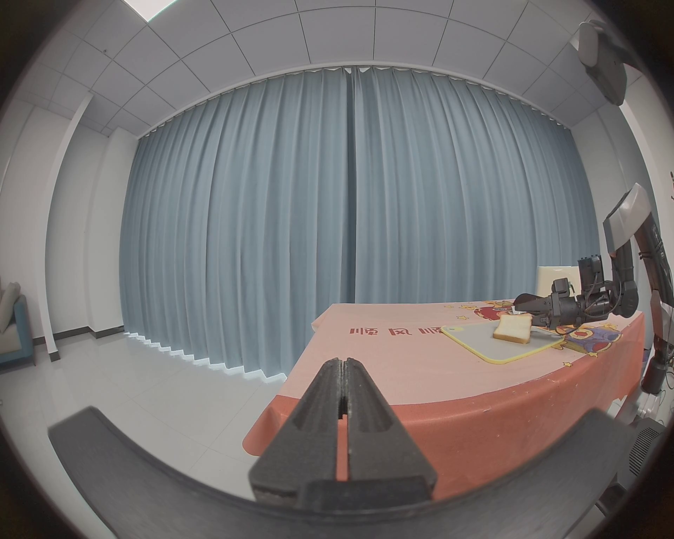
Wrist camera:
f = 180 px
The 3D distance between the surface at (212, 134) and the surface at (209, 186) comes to 61cm.
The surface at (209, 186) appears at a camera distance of 128cm.
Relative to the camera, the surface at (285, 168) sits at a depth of 123cm.
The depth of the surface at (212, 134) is 129cm.
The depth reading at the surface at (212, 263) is 129cm.
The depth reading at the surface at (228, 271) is 129cm.
